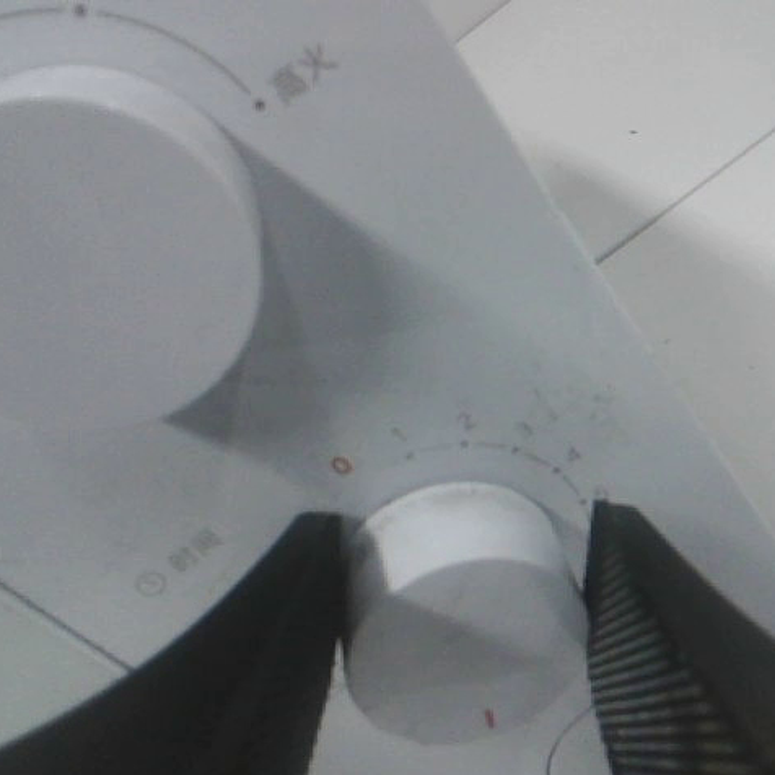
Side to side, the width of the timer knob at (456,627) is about 3 cm.
